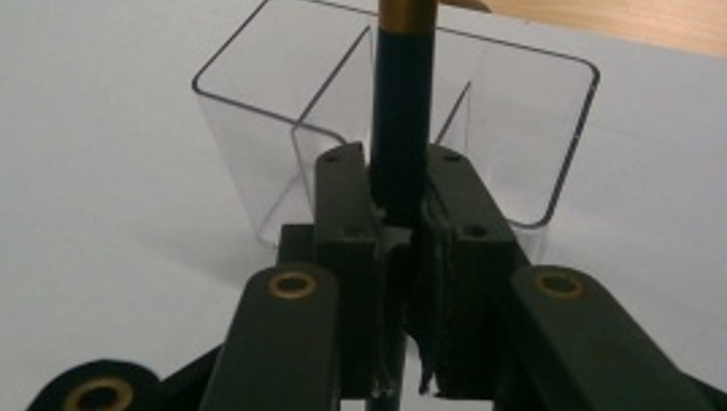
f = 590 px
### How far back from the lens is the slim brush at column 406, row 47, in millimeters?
It's roughly 80 millimeters from the lens.

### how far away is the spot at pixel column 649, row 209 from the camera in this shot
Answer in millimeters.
It's 279 millimeters away.

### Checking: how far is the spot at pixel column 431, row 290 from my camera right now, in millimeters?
83 millimeters from the camera.

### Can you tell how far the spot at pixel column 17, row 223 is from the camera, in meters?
The spot at pixel column 17, row 223 sits about 0.303 meters away.

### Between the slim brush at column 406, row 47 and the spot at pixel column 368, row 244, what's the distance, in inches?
Roughly 1.1 inches in a straight line.

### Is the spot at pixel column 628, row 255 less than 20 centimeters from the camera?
Nope

